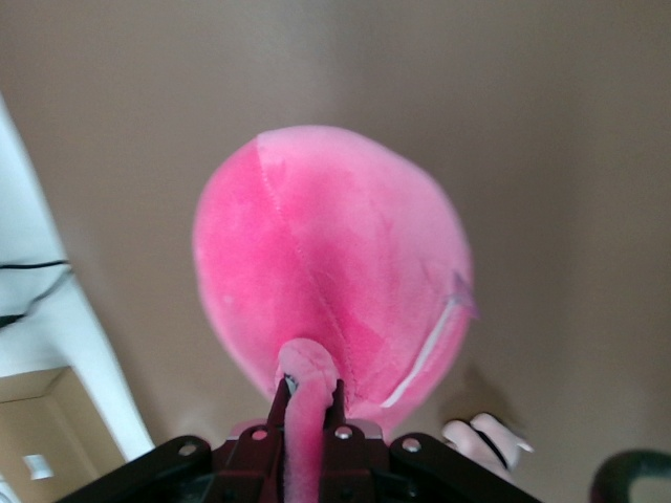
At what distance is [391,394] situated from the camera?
174 mm

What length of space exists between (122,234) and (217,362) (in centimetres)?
24.5

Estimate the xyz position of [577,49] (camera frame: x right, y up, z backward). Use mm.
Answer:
(280, 239, -471)

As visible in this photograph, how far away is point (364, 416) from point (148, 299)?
52.8 centimetres

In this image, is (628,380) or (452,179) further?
(628,380)

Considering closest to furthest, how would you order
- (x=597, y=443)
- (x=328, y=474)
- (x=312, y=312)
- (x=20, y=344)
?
(x=328, y=474)
(x=312, y=312)
(x=20, y=344)
(x=597, y=443)

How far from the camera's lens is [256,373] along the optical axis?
0.565 ft

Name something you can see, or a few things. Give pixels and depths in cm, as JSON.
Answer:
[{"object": "toy", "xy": [336, 263], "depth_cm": 17.4}]

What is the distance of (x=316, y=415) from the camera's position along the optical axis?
0.424ft

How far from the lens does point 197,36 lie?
465mm

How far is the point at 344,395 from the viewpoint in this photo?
150mm

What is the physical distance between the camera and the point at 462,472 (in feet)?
0.322

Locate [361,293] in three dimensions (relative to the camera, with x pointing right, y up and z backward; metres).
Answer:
(0.010, -0.017, -0.171)

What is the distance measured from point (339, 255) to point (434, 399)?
0.587 m

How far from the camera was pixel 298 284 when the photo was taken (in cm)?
17.4

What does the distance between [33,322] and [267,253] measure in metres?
0.635

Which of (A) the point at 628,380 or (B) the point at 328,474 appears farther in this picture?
(A) the point at 628,380

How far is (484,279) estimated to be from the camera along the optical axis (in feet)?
1.944
